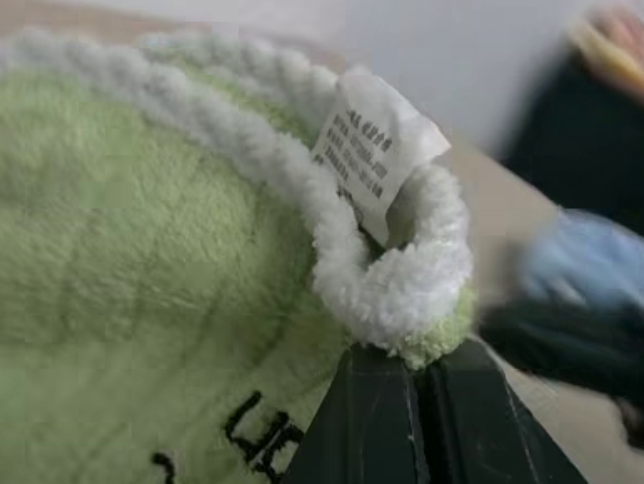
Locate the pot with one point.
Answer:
not in view
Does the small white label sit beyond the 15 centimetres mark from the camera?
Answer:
no
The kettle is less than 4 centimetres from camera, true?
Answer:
no kettle in this image
